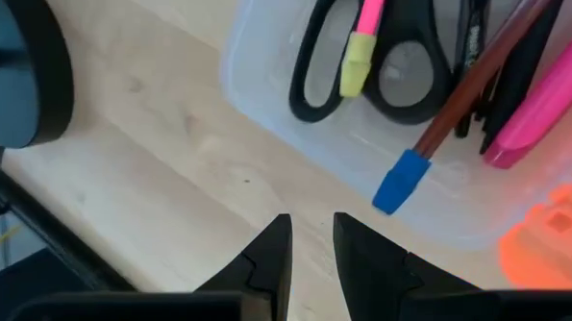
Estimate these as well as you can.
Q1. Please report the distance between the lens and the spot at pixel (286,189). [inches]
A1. Around 7.8 inches.

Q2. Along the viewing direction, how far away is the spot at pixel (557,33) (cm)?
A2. Around 11.7 centimetres.

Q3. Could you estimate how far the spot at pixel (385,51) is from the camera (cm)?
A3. Around 13.8 centimetres.

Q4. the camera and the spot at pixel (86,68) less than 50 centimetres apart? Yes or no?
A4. Yes.

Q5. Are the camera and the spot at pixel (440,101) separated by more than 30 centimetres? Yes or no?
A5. No.

